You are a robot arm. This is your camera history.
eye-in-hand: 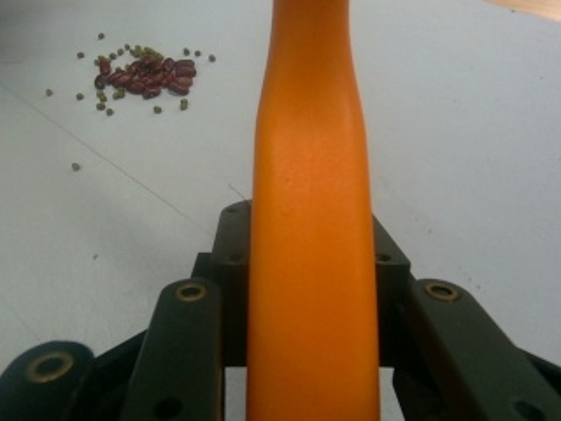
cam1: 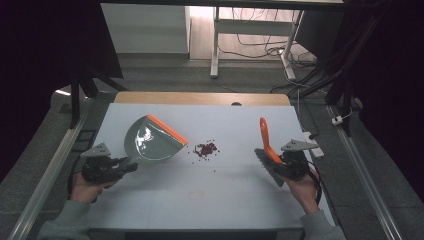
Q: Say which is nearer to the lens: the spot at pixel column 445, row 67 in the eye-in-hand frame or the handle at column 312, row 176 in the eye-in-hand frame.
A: the handle at column 312, row 176 in the eye-in-hand frame
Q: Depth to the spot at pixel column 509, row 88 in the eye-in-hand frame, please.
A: 26.5 cm
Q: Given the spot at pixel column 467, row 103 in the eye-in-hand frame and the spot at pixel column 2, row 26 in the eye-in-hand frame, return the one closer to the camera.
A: the spot at pixel column 467, row 103 in the eye-in-hand frame
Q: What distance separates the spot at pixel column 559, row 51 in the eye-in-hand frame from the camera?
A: 28.6 cm
